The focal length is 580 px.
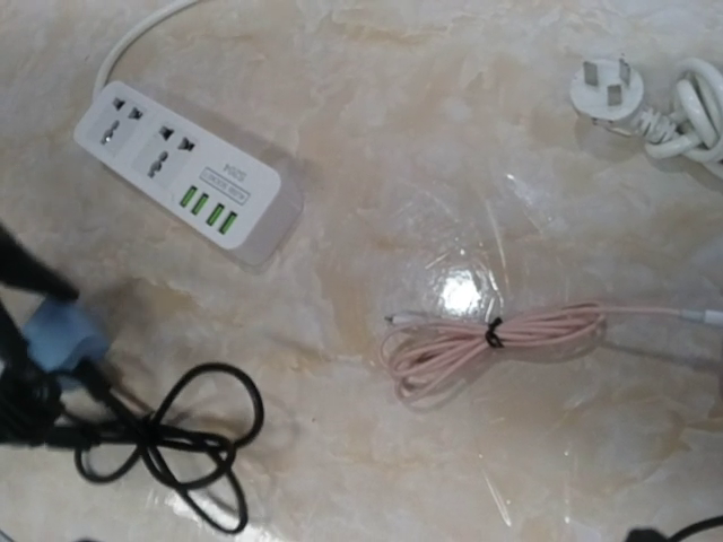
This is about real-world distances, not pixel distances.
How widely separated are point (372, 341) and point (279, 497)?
9.2 cm

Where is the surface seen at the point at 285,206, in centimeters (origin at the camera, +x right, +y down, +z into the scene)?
(-3.7, -3.5, 30.3)

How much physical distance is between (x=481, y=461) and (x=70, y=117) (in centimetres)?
36.3

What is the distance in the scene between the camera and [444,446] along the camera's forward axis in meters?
0.26

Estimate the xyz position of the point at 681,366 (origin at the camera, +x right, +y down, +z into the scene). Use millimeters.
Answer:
(151, 44, 244)

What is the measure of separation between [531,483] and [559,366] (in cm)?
5.6

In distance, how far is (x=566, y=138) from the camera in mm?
287

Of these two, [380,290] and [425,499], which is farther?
[380,290]

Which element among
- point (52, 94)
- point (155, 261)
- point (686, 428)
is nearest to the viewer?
point (686, 428)

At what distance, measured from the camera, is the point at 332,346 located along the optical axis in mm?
292

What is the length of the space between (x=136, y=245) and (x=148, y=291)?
3.3 cm

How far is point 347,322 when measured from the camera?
29.3 cm

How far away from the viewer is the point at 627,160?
10.84 inches

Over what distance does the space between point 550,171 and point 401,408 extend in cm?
14.2

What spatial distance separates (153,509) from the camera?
295 mm

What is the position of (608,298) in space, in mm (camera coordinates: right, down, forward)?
(120, 13, 261)

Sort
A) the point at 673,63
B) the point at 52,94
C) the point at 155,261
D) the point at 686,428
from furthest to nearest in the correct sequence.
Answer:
the point at 52,94
the point at 155,261
the point at 673,63
the point at 686,428

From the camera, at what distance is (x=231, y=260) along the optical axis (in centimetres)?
32.2

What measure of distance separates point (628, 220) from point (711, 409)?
9.8 centimetres

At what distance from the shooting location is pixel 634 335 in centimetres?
25.4

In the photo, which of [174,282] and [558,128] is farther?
[174,282]

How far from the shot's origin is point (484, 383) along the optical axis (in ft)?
0.88

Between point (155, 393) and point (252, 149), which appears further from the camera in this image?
point (252, 149)
